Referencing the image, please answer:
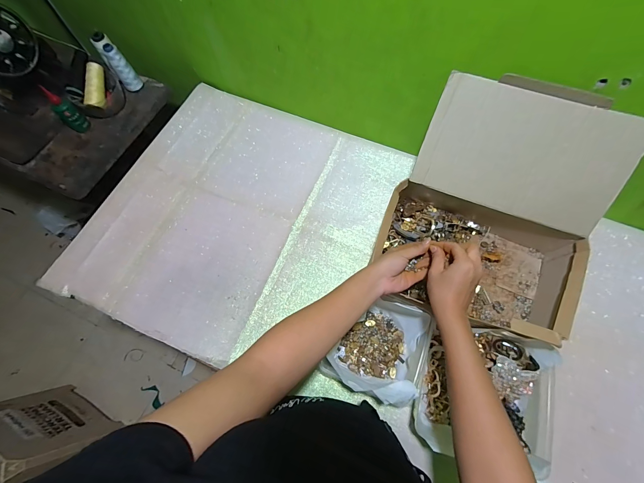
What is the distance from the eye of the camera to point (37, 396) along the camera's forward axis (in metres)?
1.095

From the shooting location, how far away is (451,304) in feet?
1.310

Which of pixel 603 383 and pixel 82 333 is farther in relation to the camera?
pixel 82 333

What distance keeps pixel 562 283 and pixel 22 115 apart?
4.412 ft

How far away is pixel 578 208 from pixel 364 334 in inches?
16.59

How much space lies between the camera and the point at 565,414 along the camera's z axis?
19.93 inches

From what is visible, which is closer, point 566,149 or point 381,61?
point 566,149

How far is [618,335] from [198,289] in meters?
0.807

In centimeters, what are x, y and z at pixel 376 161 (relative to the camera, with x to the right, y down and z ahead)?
(13.1, -19.2, 70.1)

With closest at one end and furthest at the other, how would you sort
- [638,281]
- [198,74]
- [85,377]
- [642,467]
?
1. [642,467]
2. [638,281]
3. [198,74]
4. [85,377]

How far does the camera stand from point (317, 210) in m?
0.653

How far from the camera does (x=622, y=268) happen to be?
59.0 cm

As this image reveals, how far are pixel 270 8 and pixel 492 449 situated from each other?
2.428 ft

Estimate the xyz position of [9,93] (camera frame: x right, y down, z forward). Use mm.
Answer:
(-795, -378, 740)

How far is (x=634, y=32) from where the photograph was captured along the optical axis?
37.4cm

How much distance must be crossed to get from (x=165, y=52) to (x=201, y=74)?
4.10 inches

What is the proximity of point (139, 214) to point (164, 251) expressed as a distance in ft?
0.376

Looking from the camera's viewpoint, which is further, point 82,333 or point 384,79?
point 82,333

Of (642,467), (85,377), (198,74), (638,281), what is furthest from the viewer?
(85,377)

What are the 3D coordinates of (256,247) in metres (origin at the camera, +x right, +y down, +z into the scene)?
(-0.141, 0.012, 0.628)

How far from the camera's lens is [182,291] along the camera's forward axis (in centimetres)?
59.2

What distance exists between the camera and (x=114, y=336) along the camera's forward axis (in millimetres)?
1277

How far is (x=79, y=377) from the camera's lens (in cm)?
123.3
